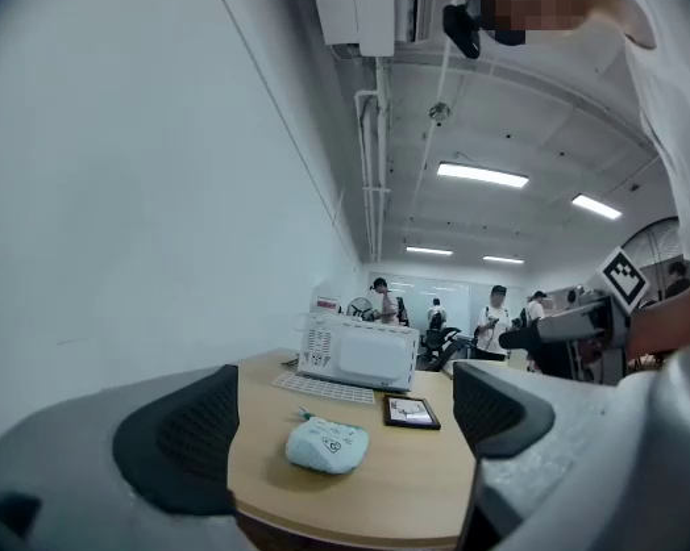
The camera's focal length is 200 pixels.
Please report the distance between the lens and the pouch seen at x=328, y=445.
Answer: 1.0ft
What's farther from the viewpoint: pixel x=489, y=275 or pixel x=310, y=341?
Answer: Pixel x=489, y=275
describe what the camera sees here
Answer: A gripper's two dark-padded jaws face a table holding a pale blue-green pouch, a framed picture and a white slotted appliance-like object, with several people in the room behind.
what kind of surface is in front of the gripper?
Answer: a light wood-coloured tabletop
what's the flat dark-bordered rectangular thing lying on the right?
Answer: a small black picture frame
